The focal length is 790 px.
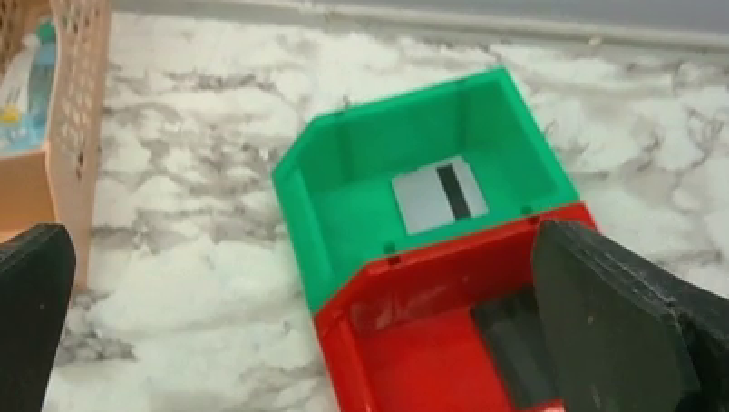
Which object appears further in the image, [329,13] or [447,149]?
[329,13]

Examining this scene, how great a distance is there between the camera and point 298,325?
542 millimetres

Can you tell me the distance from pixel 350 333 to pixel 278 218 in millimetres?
134

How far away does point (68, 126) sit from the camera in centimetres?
56.3

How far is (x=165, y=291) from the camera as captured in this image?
0.562 meters

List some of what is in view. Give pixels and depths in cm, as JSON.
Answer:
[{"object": "red bin", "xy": [416, 369], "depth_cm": 51.5}, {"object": "green bin", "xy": [345, 189], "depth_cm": 59.5}]

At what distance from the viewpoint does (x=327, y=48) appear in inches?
26.94

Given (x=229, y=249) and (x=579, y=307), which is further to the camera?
(x=229, y=249)

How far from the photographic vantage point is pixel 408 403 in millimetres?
503

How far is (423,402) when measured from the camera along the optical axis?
0.504m

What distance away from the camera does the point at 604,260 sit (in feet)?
0.399

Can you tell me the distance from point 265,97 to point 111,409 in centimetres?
27.6

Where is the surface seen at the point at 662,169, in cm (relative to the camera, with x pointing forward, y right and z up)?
(59.4, 22.3, 2.8)

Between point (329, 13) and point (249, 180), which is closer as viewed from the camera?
point (249, 180)

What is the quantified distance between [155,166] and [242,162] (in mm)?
71

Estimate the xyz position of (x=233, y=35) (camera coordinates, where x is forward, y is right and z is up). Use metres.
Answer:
(0.702, -0.120, 0.155)

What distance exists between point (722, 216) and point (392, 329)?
0.251m

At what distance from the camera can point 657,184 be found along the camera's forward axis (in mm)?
587
